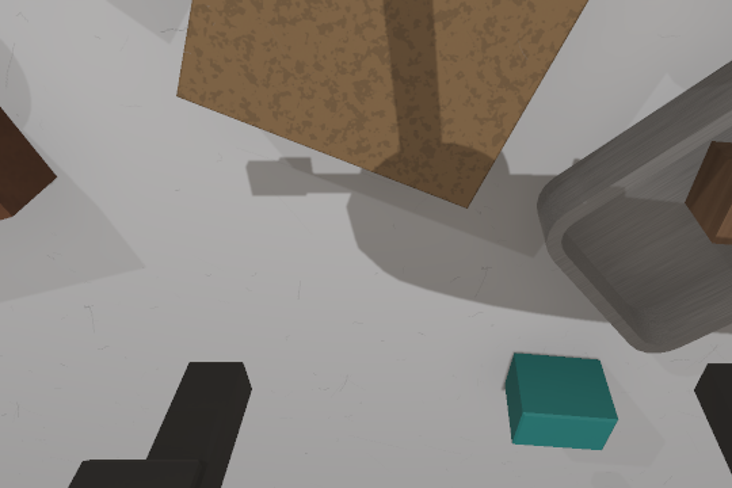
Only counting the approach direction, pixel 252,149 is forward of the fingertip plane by 0.125 metres.
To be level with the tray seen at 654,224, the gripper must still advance 0.120 metres.
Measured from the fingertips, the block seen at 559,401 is 0.172 metres away.
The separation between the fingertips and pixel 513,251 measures 0.142 metres.
